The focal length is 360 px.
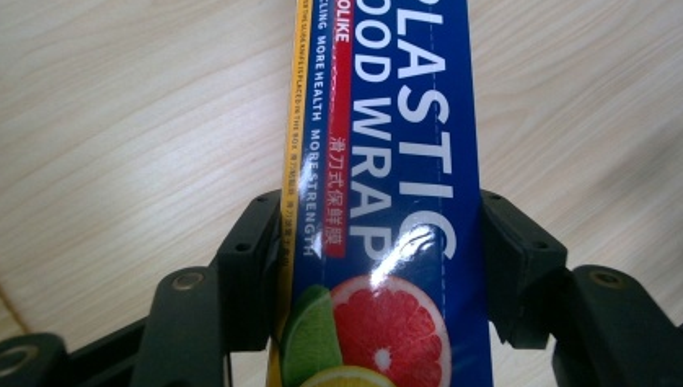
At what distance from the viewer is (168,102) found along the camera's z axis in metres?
0.214

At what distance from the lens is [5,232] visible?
199mm

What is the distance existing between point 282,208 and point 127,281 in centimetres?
17.7

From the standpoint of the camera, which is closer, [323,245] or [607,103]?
[323,245]

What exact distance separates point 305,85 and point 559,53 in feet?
0.865

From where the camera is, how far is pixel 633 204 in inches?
11.65

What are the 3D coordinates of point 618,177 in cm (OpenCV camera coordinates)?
(23.0, -1.3, 29.1)

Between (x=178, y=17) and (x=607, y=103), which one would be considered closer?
(x=178, y=17)

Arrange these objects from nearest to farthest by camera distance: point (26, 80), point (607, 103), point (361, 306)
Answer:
1. point (361, 306)
2. point (26, 80)
3. point (607, 103)

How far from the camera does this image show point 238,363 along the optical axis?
23.2 centimetres

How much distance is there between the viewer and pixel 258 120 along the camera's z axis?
0.226 metres

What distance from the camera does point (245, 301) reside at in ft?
0.241

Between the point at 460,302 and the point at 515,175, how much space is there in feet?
0.710

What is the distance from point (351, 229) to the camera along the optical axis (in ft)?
0.284

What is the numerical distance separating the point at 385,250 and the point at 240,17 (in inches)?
7.78

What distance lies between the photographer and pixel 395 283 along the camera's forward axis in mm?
84

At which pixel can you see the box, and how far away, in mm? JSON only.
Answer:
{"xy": [387, 201], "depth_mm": 90}

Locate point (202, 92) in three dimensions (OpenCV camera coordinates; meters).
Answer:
(-0.086, -0.063, 0.218)
